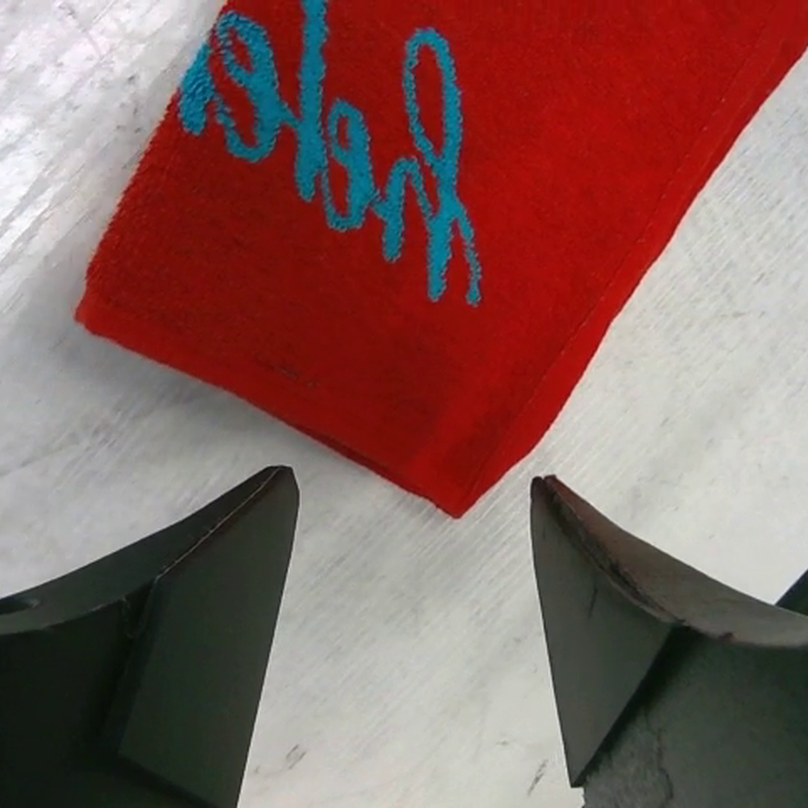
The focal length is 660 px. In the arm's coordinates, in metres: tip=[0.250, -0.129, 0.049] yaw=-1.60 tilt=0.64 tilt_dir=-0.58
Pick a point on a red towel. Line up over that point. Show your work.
Red towel: at (396, 209)
Where the gripper would land: (370, 434)
Gap right in the image ~ 0.006 m
Gap up in the image ~ 0.058 m
Image right, in the arm's axes = (cos(yaw), sin(yaw)) = (cos(-1.60), sin(-1.60)) = (-0.029, -1.000)
Image up, in the arm's axes = (-sin(yaw), cos(yaw)) = (1.000, -0.029)
Move = gap right * image right + gap up * image up = 0.006 * (-0.029, -1.000) + 0.058 * (1.000, -0.029) = (0.058, -0.008) m
Target = tip + move = (0.250, -0.129) + (0.058, -0.008) = (0.308, -0.137) m
Distance to move = sqrt(0.058**2 + (-0.008)**2) = 0.059 m
Lined up already (within 0.02 m)? 0.059 >= 0.02, so no
